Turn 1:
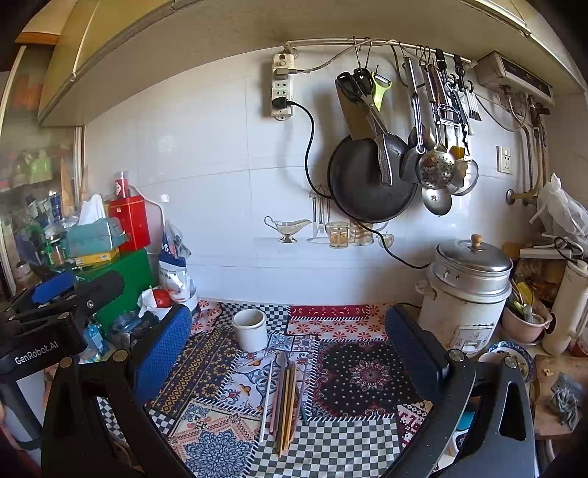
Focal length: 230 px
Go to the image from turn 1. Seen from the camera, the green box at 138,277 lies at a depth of 65.8 cm.
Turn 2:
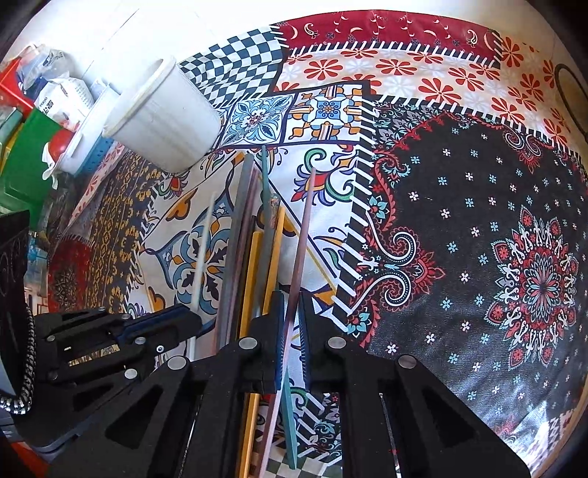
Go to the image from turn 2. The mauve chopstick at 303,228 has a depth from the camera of 13.4 cm.
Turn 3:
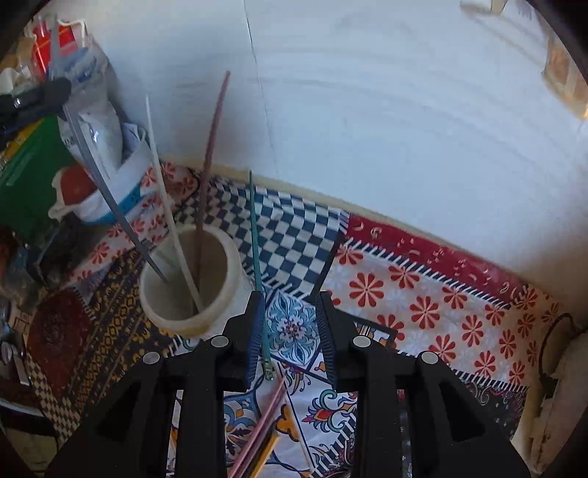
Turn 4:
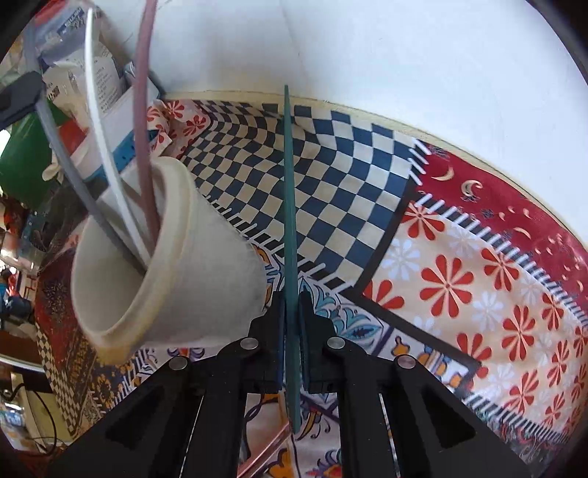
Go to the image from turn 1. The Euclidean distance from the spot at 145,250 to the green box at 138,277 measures 10.3 cm.
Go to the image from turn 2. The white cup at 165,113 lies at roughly 13.8 cm from the camera.
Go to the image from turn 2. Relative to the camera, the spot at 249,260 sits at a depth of 14.2 cm.
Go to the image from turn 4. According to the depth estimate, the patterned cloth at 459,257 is 11.5 cm from the camera.
